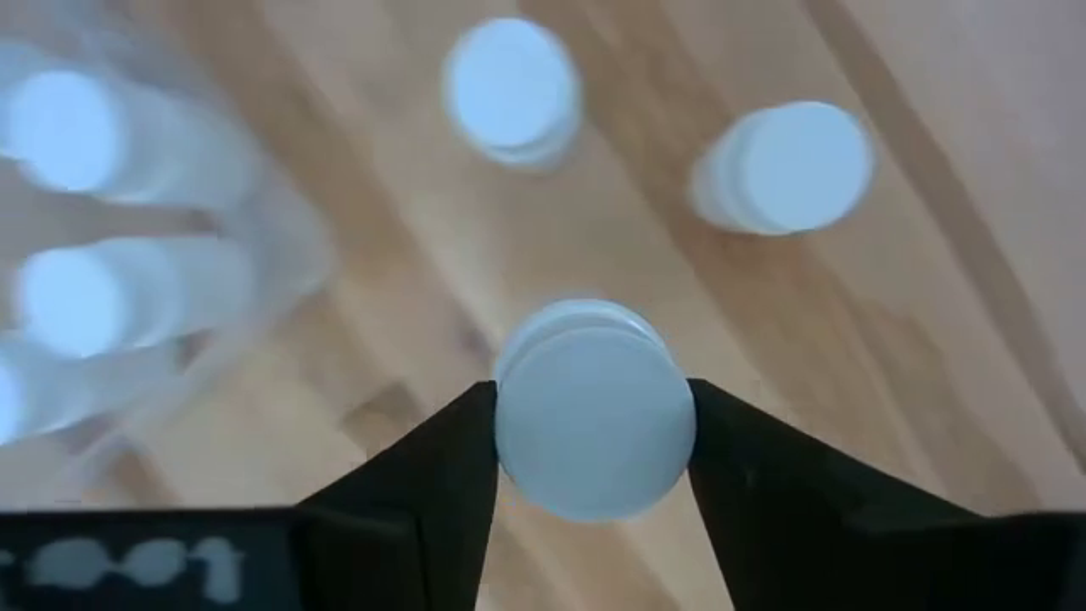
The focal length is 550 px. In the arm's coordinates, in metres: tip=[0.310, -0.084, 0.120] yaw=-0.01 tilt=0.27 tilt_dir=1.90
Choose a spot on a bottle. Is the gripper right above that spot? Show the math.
Bottle: at (783, 175)
Where the gripper would land: (597, 406)
Error right in the image ≈ 0.050 m
Error up in the image ≈ 0.053 m
Image right, in the arm's axes = (cos(yaw), sin(yaw)) = (cos(-0.01), sin(-0.01)) = (1.000, -0.010)
Image up, in the arm's axes = (-sin(yaw), cos(yaw)) = (0.010, 1.000)
Move = error right × image right + error up × image up = 0.050 × (1.000, -0.010) + 0.053 × (0.010, 1.000) = (0.051, 0.052) m
Goal = tip + move = (0.310, -0.084) + (0.051, 0.052) = (0.361, -0.032) m
Length of the move = √(0.051² + 0.052²) = 0.073 m
Lined up (within 0.02 m)? 0.073 ≥ 0.02, so no
